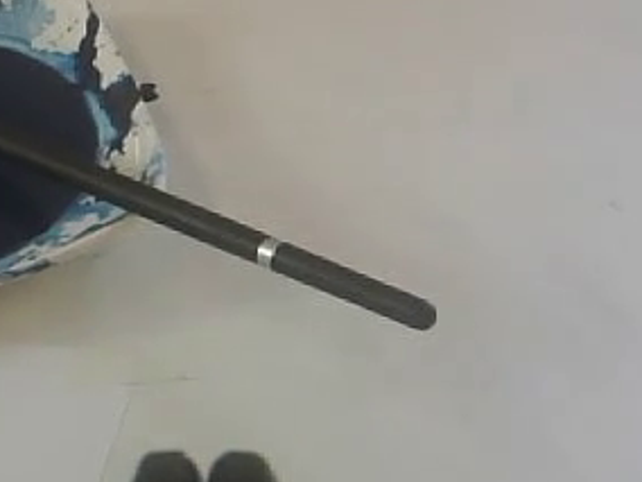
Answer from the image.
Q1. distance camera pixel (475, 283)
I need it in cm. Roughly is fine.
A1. 39

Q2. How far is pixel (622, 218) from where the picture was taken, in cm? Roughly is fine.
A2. 43

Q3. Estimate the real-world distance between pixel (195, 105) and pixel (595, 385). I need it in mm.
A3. 219

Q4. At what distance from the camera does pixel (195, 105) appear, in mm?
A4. 489

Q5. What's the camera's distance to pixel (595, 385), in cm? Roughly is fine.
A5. 35

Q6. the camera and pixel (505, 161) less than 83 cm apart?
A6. Yep.

